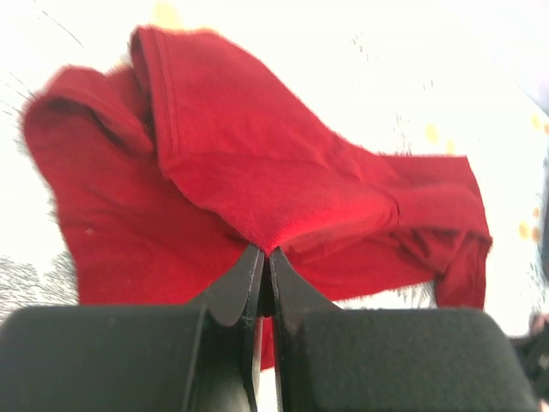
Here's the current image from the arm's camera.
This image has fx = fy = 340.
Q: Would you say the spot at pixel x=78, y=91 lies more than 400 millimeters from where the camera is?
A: No
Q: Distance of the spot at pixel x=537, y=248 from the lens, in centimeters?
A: 56.8 centimeters
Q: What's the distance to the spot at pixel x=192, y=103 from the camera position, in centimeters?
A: 26.5 centimeters
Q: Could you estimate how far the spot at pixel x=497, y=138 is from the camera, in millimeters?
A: 532 millimeters
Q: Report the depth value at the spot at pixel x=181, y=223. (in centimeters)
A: 27.8 centimeters
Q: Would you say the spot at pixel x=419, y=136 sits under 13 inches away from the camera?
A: No
